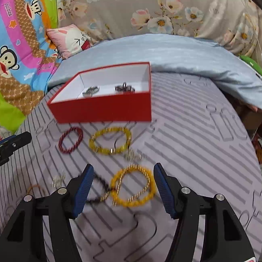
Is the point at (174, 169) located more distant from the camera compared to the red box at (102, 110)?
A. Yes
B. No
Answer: B
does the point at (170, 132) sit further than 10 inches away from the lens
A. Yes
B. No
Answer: B
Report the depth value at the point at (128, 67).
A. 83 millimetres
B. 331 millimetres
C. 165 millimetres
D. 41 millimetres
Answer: B
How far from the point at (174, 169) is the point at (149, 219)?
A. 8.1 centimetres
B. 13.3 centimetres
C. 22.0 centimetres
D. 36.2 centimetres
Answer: A
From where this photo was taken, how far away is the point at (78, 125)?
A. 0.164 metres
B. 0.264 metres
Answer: B
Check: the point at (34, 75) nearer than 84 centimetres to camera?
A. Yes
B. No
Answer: A
